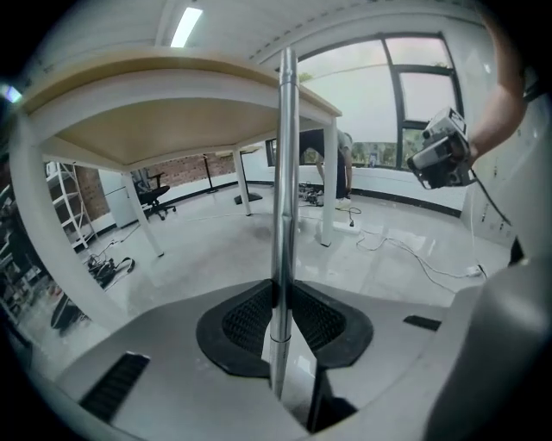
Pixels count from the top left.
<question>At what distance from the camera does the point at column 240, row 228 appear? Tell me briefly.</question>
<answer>About 100.3 centimeters.</answer>
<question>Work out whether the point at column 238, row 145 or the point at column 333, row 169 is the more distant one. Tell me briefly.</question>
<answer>The point at column 238, row 145, I'd say.</answer>
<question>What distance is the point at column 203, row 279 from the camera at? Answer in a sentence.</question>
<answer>It's roughly 55.6 centimeters from the lens.</answer>
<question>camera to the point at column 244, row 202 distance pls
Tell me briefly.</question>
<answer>Depth: 117.4 centimeters.</answer>
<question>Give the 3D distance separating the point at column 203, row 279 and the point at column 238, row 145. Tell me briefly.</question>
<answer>Roughly 95.5 centimeters in a straight line.</answer>
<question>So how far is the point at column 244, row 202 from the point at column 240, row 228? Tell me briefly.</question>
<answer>roughly 28.6 centimeters</answer>
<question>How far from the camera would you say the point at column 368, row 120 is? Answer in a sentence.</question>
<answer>That's 130.5 centimeters.</answer>
